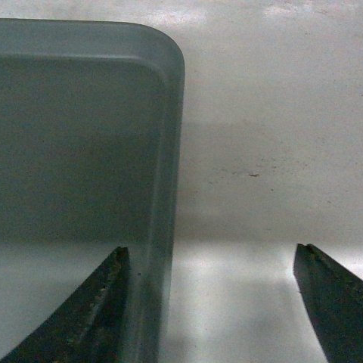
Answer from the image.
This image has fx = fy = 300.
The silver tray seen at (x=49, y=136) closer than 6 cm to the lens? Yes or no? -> no
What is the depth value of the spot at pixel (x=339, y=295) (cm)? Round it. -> That's 8 cm.
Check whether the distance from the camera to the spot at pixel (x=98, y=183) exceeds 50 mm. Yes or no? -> yes
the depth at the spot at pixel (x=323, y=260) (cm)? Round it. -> Depth: 9 cm.
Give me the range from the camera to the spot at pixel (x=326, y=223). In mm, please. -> Around 118 mm.
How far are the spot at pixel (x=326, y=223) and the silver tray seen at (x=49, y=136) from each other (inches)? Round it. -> Approximately 5 in.
